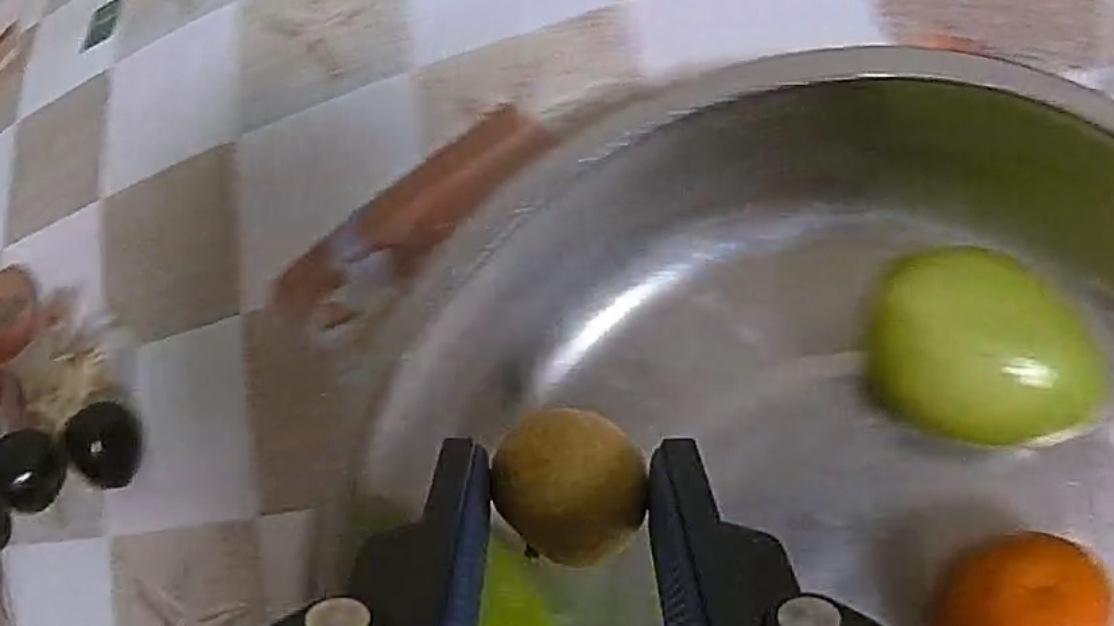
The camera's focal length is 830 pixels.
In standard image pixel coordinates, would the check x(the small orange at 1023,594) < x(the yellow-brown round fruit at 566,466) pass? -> no
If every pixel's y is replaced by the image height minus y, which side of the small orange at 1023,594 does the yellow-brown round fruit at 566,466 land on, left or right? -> left
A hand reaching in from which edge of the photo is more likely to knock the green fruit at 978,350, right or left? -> right
